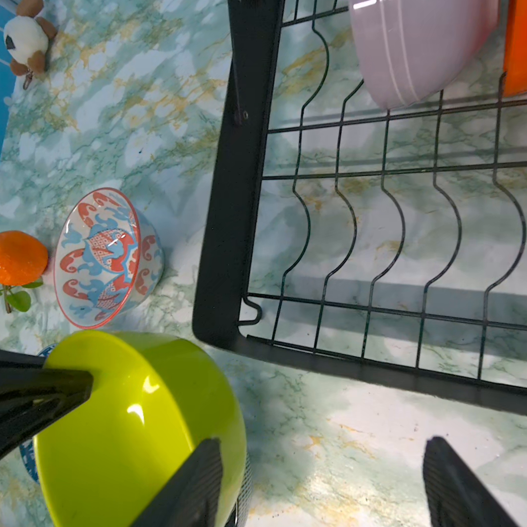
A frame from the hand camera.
I need to know whether the dish rack near (229, 233) is less than 7.5 cm from the hand's fingertips.
[A] Yes
[B] No
Answer: B
What's the horizontal offset of the bowl near (126, 440) from the tool tip in this view?
[A] left 10.5 cm
[B] right 10.5 cm
Answer: A
Along the gripper's pointing direction, how far is the fingertip plane from the bowl near (126, 440)?
[A] 3.0 cm
[B] 6.2 cm
[C] 27.1 cm
[D] 13.0 cm
Answer: B
